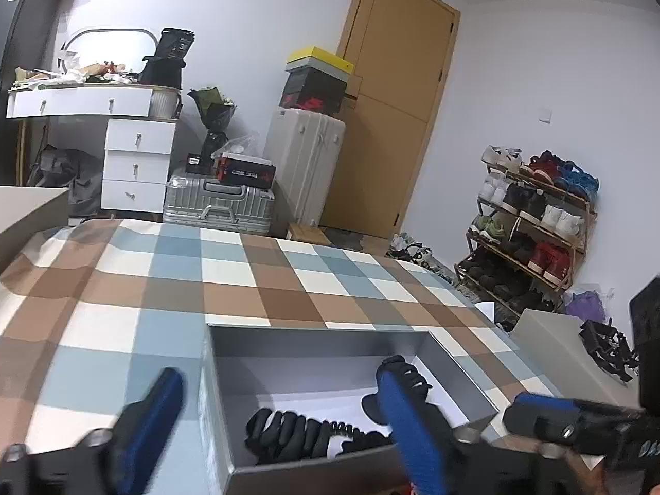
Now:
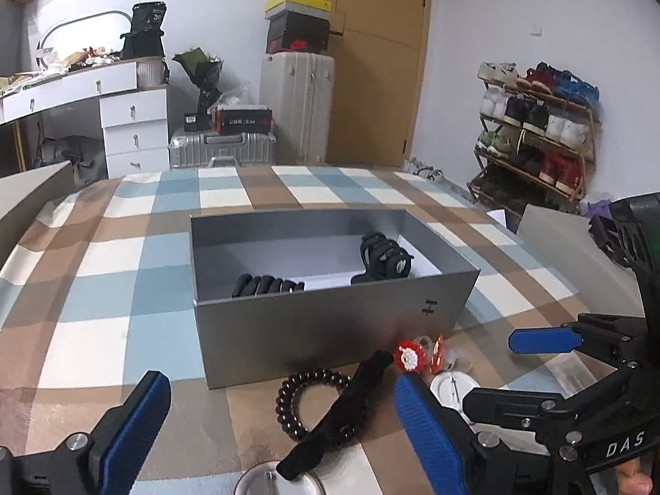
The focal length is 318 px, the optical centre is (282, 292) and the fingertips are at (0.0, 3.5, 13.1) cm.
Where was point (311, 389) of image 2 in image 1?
out of view
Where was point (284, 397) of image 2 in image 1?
out of view
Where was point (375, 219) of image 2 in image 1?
[396, 341]
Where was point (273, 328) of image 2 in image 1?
[296, 485]
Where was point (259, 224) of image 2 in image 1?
[279, 340]
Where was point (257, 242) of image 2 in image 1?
[274, 358]
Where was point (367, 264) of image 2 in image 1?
[380, 384]
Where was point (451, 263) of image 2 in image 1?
[467, 396]
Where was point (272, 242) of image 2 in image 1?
[290, 359]
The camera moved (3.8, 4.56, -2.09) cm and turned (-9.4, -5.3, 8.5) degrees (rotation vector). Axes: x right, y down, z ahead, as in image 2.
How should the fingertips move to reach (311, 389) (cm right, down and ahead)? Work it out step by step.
Match in image 1: out of view, so can't triangulate
Depth: about 18.2 cm
Right of the camera: about 1.8 cm
Down from the camera: about 5.8 cm
Offset = (right, down, depth) - fingertips = (1.8, 5.8, 18.2) - (0.0, 3.5, 13.1) = (1.8, 2.3, 5.1) cm
Is that point where the fingertips would close? no
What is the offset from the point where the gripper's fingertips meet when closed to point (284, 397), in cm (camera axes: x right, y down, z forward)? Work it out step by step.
Match in image 1: out of view, so can't triangulate
Depth: about 16.9 cm
Right of the camera: about 0.1 cm
Down from the camera: about 5.8 cm
Offset = (right, down, depth) - fingertips = (0.1, 5.8, 16.9) - (0.0, 3.5, 13.1) = (0.1, 2.3, 3.8) cm
Is that point where the fingertips would close? no
